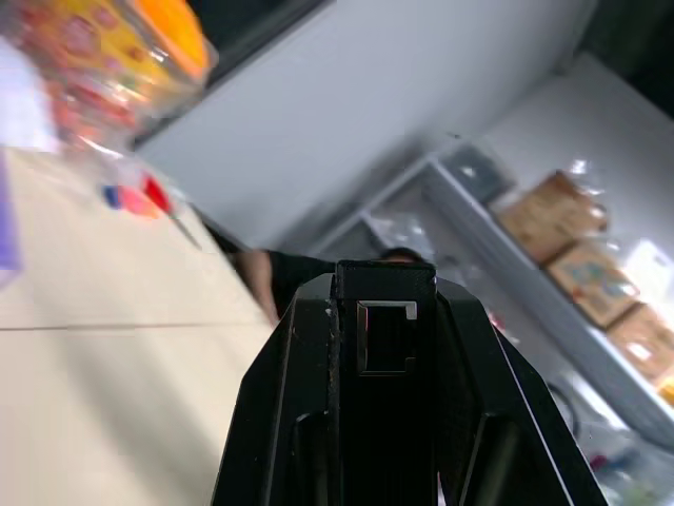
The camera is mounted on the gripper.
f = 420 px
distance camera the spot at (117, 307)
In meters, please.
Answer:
0.343 meters
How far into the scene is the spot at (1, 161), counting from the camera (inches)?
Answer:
13.0 inches
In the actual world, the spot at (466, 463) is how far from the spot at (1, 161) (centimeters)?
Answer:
40.8 centimeters
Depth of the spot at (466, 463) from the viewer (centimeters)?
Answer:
6.4 centimeters
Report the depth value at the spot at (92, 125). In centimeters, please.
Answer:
43.3 centimeters
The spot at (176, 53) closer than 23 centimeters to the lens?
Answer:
No
